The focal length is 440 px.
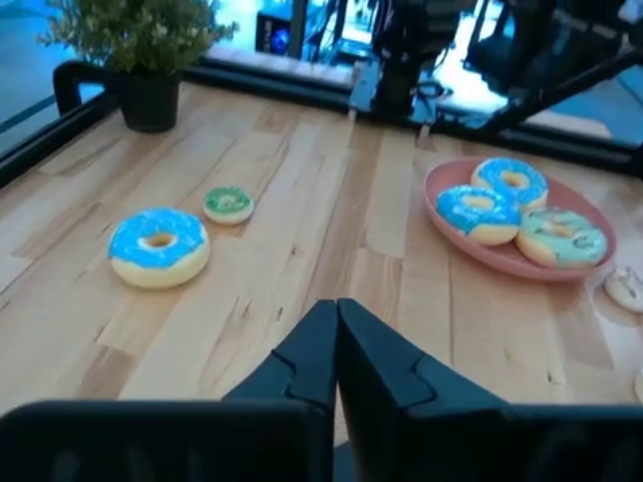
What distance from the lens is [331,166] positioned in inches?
21.81

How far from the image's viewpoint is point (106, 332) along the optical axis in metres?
0.319

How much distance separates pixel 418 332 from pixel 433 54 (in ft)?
1.304

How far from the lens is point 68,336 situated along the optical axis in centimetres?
31.1

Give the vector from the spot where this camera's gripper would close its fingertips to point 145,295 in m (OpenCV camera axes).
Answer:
(-0.151, 0.025, 0.242)

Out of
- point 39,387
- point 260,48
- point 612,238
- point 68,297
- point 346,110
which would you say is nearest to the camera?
point 39,387

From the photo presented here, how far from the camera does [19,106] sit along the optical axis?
235.0 cm

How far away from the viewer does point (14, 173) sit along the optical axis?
1.440ft

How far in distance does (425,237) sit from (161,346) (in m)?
0.288

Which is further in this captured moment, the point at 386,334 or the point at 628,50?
the point at 628,50

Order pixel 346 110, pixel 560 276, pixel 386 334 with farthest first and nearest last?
pixel 346 110 > pixel 560 276 > pixel 386 334

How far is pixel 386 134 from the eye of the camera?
0.648 metres

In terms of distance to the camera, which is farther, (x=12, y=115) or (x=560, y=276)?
(x=12, y=115)

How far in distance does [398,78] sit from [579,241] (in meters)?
0.338

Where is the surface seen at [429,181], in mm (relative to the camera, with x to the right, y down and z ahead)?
(124, -69, 510)

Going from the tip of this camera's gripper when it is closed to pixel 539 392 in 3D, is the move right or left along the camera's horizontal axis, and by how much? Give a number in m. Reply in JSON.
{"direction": "right", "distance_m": 0.163}

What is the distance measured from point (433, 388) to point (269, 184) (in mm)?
457

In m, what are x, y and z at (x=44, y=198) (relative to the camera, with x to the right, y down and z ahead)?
(-0.282, -0.043, 0.426)

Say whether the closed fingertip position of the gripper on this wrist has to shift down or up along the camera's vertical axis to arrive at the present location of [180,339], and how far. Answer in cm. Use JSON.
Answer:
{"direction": "down", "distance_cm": 5.5}

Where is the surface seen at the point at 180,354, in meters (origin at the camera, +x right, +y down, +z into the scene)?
(-0.105, 0.084, 0.317)

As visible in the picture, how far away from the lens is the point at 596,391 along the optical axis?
0.349m

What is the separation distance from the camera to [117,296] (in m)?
0.347

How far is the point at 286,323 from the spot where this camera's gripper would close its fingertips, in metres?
0.251

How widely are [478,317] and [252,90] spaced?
49.4 cm

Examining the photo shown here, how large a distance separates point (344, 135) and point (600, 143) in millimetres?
394

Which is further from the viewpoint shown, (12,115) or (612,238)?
(12,115)

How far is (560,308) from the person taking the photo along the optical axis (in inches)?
16.39
